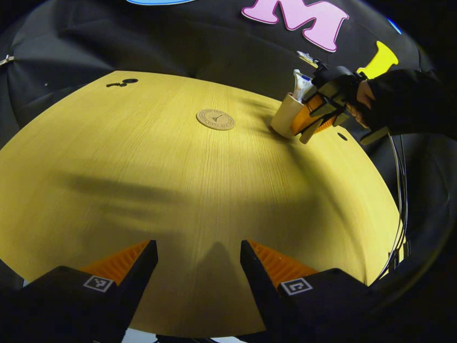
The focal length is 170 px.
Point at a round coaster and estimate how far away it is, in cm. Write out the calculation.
Location: (211, 117)
Edges: (196, 114), (233, 124)
Span in the image = sqrt((233 - 196)**2 + (124 - 114)**2) = 38 px
True span ~ 9.0 cm
Distance = focal length * true span / span in the image = 170 * 9.0 / 38 = 40.3 cm
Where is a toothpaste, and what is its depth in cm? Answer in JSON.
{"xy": [303, 82], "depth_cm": 28.0}
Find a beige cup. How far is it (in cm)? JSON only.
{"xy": [291, 106], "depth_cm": 32.8}
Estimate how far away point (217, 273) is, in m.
0.16
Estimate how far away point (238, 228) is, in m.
0.20
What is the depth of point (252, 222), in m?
0.21
